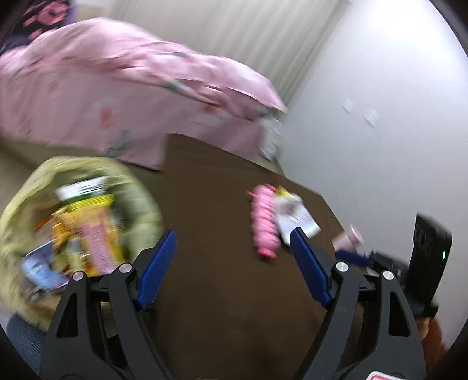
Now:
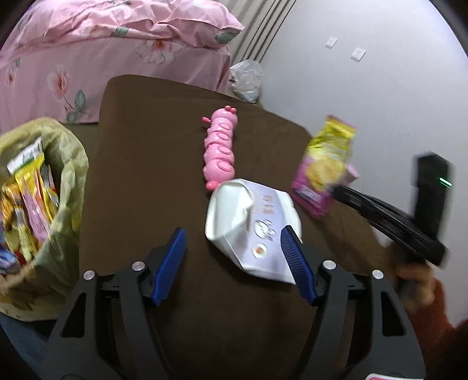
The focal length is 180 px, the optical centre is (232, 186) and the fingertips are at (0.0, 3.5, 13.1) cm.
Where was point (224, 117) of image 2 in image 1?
[265, 194]
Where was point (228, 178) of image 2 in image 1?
[276, 247]
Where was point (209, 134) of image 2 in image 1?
[254, 207]
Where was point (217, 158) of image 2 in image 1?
[264, 230]
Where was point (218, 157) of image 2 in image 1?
[265, 229]
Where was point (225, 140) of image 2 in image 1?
[269, 215]
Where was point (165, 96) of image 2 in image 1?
[217, 166]
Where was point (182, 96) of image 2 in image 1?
[229, 167]
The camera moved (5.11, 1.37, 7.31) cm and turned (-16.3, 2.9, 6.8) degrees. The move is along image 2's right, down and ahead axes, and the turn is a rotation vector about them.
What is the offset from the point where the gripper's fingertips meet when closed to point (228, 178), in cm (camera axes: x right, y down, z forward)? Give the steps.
Match in image 1: (276, 247)
Lens distortion: too large to triangulate
Depth ≈ 17.6 cm
Right of the camera = (x - centre x) * depth / focal length = (228 - 232) * 17.6 / 180 = -0.4 cm
Down from the camera = (y - centre y) * depth / focal length = (178 - 186) * 17.6 / 180 = -0.8 cm
Offset = (right, down, depth) - fingertips = (-0.4, -0.8, 17.6) - (0.0, 3.5, 13.1) = (-0.4, -4.3, 4.5) cm
Between the fingers? no
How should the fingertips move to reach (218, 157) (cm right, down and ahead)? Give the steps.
Match in image 1: (265, 229)
Lens distortion: small
Without the rotation = (265, 229) rotated by (16.3, -2.9, -6.8) degrees = (257, 173)
Shift in x = 257 - 218 = 39 px
Pixels from centre = 257 - 232 = 25 px
Depth = (focal length * move right - pixels from centre * move ahead) / shift = (180 * 5.11 - 25 * 7.31) / 39 = (919.8 - 182.75) / 39 = 737.05 / 39 = 18.9 cm
Right of the camera = (x - centre x) * depth / focal length = (218 - 232) * 18.9 / 180 = -1.5 cm
Down from the camera = (y - centre y) * depth / focal length = (157 - 186) * 18.9 / 180 = -3.0 cm
Offset = (right, down, depth) - fingertips = (-1.5, -3.0, 18.9) - (0.0, 3.5, 13.1) = (-1.5, -6.5, 5.8) cm
Between the fingers? no
